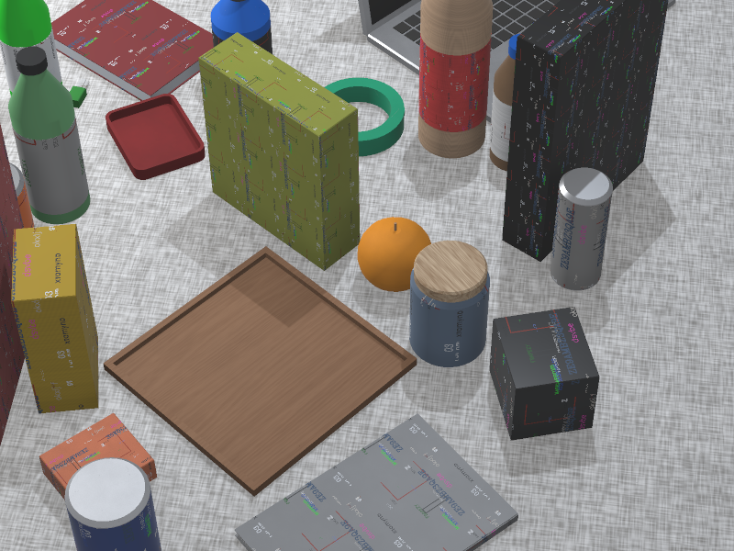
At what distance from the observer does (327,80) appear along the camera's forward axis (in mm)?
2001

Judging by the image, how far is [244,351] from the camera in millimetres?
1723

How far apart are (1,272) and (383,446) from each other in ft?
1.31

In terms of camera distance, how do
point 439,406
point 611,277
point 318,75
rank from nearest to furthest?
1. point 439,406
2. point 611,277
3. point 318,75

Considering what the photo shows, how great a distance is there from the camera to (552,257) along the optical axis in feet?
5.80

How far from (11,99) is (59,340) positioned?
11.60 inches

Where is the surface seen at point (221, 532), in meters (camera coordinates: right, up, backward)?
(-0.134, -0.237, -1.581)

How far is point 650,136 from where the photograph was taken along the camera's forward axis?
6.342 feet

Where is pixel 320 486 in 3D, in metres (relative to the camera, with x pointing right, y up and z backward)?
(-0.043, -0.197, -1.603)

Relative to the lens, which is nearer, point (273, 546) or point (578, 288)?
point (273, 546)

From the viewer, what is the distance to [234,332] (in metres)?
1.74

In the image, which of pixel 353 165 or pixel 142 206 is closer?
pixel 353 165

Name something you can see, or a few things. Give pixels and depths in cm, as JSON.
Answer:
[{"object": "can", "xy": [581, 228], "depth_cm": 170.3}, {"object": "bottle", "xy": [48, 141], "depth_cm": 175.9}]

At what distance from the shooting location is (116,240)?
6.009 ft

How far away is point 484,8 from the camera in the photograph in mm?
1779

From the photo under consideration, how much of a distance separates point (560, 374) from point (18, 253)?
0.52m

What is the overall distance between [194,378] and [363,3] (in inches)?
21.69

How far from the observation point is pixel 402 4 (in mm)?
2058
